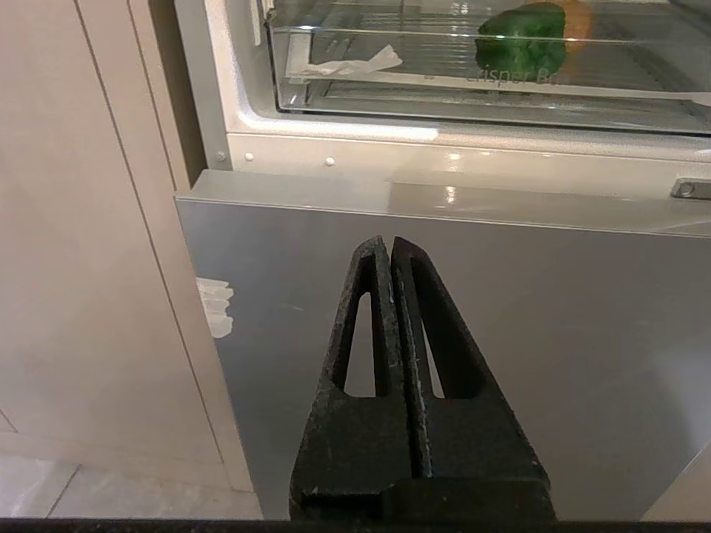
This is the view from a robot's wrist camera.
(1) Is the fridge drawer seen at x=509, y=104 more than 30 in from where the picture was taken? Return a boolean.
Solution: false
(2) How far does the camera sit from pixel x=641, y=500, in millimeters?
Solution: approximately 733 mm
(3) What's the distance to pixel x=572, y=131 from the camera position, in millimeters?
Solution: approximately 459 mm
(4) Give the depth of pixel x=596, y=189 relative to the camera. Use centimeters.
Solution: approximately 47.5 cm
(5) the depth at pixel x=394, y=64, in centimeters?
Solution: approximately 47.8 cm
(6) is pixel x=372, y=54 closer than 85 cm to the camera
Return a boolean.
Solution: true
